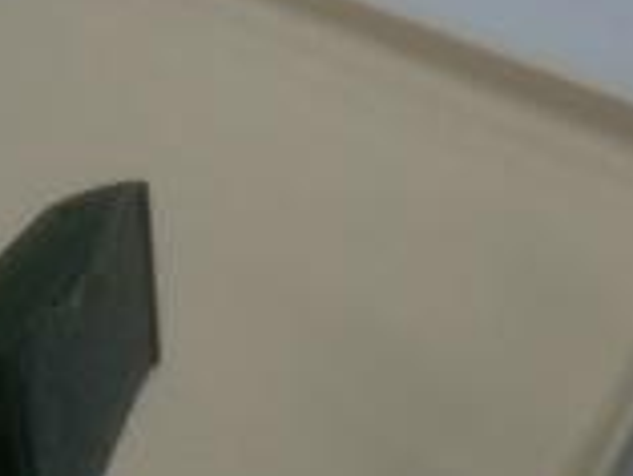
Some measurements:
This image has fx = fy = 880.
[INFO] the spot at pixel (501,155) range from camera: 23.5 centimeters
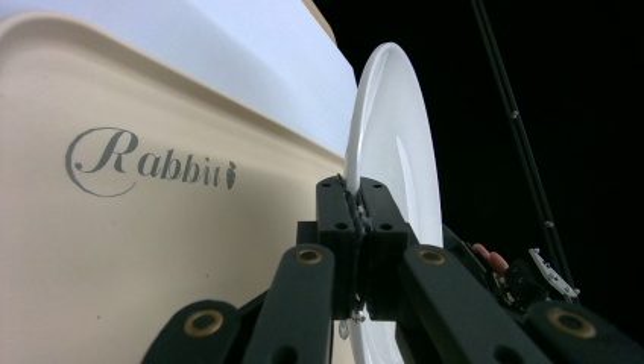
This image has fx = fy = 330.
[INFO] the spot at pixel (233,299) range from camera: 19.1 centimeters
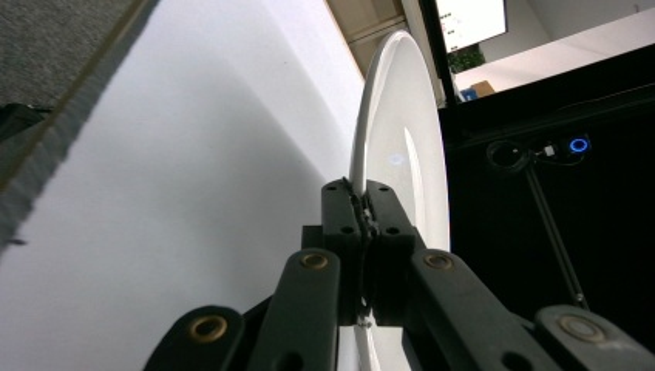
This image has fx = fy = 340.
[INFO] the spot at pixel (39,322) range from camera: 8.4 centimeters
